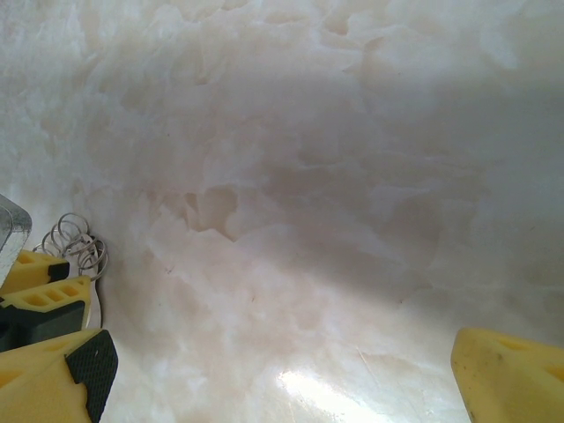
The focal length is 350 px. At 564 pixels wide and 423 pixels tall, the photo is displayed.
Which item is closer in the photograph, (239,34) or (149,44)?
(239,34)

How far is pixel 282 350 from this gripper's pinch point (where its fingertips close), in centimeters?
6.7

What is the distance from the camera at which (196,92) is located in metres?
0.204

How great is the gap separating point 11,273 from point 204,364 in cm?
11.9

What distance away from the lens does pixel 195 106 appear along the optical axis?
8.02 inches

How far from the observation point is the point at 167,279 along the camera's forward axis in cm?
20.1

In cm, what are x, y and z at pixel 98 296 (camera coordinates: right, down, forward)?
(-12.8, 5.6, 23.8)

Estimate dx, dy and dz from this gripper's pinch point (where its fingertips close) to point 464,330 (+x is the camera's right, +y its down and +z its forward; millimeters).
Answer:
(47, -5, -4)

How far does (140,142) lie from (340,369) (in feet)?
0.607

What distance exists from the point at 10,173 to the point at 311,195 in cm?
34.6

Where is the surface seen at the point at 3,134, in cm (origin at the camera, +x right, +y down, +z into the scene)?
(-29.6, -8.6, 36.5)

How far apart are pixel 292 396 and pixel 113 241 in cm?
15.9

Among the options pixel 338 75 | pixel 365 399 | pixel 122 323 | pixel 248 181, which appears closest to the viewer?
pixel 365 399

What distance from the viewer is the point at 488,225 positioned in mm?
117

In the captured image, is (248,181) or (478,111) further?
(248,181)

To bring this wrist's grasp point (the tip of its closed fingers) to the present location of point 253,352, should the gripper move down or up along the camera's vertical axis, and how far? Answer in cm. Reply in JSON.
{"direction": "down", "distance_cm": 3.0}

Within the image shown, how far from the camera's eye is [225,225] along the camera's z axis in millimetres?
181

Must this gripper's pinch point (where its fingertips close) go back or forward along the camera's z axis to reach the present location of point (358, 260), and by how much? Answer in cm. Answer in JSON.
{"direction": "forward", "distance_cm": 4.7}

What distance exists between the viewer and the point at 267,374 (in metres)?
0.158

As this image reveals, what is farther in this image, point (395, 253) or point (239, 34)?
point (239, 34)

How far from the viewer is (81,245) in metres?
0.256

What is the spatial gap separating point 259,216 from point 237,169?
29 millimetres

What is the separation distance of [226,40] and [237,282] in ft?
0.443

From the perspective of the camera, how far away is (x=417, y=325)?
0.413ft

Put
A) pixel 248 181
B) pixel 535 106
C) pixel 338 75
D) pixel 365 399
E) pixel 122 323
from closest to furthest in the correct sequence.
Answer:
pixel 535 106 → pixel 365 399 → pixel 338 75 → pixel 248 181 → pixel 122 323

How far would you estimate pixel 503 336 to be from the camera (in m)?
0.083

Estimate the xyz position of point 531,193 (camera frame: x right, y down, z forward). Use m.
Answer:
(0.081, -0.007, 0.111)
